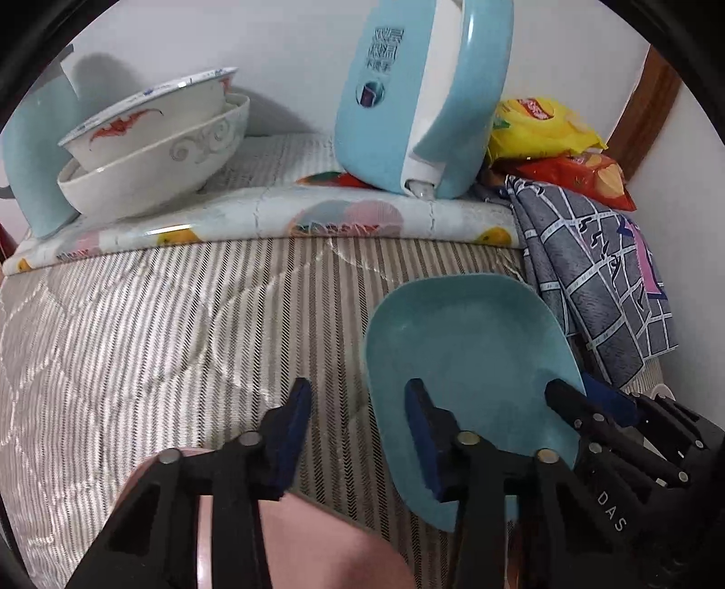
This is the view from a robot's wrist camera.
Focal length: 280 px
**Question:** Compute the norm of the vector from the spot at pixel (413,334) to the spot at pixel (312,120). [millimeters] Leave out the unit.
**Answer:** 294

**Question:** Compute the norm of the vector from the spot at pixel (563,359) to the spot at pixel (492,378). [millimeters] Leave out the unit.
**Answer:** 56

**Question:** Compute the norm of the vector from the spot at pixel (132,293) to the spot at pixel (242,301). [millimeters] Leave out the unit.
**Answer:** 93

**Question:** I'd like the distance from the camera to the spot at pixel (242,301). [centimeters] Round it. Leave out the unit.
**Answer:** 16

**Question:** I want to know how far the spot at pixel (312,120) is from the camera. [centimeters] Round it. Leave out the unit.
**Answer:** 28

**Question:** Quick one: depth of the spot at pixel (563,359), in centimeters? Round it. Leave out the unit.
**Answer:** 15

